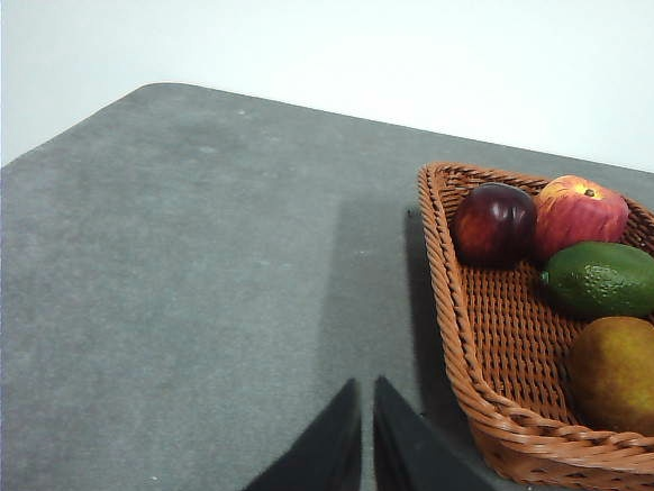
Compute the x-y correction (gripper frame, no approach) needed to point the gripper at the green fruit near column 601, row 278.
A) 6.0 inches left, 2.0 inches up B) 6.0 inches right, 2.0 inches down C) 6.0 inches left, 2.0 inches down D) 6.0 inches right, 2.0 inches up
B
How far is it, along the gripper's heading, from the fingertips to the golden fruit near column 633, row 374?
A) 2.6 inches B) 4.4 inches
B
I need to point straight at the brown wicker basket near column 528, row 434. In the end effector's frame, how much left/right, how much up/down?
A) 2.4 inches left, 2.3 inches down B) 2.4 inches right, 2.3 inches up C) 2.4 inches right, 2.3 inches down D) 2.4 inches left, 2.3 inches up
C
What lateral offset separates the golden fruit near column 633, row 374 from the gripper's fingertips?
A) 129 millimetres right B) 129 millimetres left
A
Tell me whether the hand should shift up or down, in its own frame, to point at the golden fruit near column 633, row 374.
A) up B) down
B
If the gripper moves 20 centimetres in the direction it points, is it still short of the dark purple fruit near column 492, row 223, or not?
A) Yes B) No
A
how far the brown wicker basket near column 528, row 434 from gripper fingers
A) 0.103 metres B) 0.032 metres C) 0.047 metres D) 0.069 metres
A
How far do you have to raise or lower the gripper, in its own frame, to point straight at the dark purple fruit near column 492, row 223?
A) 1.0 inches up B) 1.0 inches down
B
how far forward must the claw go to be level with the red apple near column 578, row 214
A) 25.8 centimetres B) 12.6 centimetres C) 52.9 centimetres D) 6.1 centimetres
A
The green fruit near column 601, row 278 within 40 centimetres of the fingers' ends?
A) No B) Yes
B
